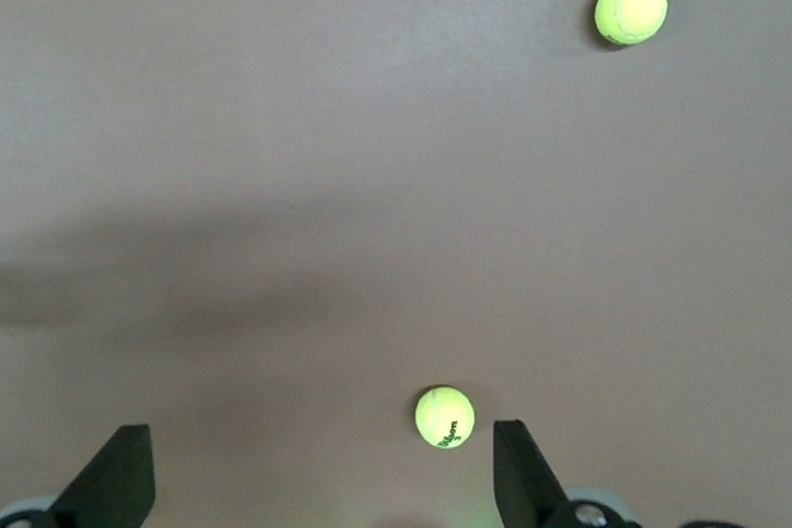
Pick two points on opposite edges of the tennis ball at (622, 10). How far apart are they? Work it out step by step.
Physical size ≈ 6.5 cm
Opposite edges: (596, 10), (666, 10)
Apparent size = 666 − 596 = 70 px
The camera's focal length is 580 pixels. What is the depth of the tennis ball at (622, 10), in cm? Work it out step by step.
Distance from the camera = focal length × physical size / apparent size = 580 × 6.5 / 70 = 53.9 cm
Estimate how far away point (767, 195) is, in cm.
64.8
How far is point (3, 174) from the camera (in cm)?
65.9
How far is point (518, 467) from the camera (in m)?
0.13
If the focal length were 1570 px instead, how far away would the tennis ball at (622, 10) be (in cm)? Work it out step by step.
Distance from the camera = focal length × physical size / apparent size = 1570 × 6.5 / 70 = 145.8 cm
